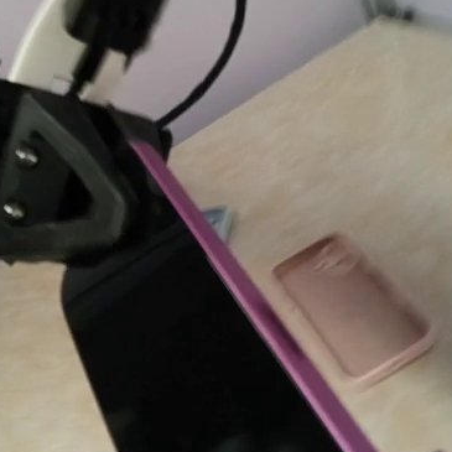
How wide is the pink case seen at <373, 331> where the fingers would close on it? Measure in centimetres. That'd be about 7.0 centimetres.
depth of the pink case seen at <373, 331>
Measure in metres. It's about 0.440 metres away.
